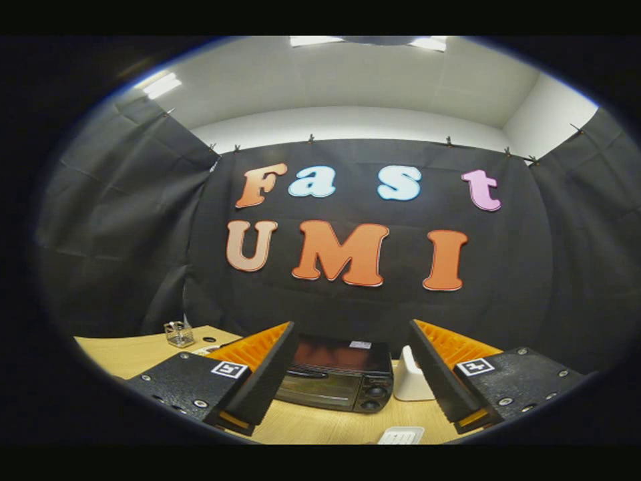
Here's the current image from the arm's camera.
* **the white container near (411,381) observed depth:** 37 cm
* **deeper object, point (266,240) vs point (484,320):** point (266,240)
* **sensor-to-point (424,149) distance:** 86 cm
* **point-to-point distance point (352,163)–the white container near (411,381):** 95 cm
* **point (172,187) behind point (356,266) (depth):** 18 cm
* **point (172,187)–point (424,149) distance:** 132 cm
